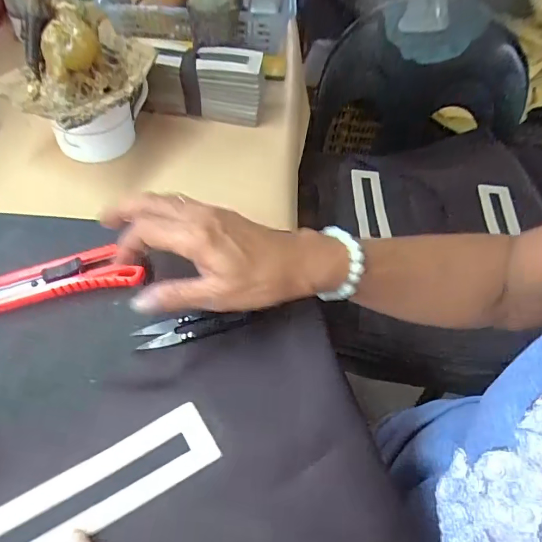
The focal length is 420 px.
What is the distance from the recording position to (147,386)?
275 millimetres

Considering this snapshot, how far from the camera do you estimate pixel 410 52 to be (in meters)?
0.831

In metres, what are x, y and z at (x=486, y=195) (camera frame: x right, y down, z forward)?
(0.304, -0.096, 0.643)

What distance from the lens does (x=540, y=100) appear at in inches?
58.40

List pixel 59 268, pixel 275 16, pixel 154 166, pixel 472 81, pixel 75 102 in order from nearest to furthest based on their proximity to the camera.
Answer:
1. pixel 59 268
2. pixel 75 102
3. pixel 154 166
4. pixel 275 16
5. pixel 472 81

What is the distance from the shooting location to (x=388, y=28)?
2.657ft

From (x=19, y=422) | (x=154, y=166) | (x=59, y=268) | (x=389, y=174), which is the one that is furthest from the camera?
(x=389, y=174)

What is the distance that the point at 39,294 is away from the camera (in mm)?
311

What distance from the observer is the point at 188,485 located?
23.1cm

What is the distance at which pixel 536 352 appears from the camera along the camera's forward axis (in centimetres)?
22.1

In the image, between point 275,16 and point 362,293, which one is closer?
point 362,293

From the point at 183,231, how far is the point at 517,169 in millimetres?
652

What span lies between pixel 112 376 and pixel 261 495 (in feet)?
0.437

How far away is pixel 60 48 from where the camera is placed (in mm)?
394

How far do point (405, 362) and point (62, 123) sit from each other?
0.443 meters

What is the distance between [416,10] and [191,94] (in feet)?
1.568

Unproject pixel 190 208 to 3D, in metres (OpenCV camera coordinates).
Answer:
(-0.053, -0.036, 0.278)

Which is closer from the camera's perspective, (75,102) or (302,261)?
(302,261)

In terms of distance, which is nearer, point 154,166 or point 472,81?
point 154,166

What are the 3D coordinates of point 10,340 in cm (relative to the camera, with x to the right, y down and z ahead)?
(-19.4, 5.4, 29.4)

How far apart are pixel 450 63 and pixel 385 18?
138 millimetres

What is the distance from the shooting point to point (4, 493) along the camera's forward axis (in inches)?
8.84

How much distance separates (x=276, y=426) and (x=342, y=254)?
0.413 feet
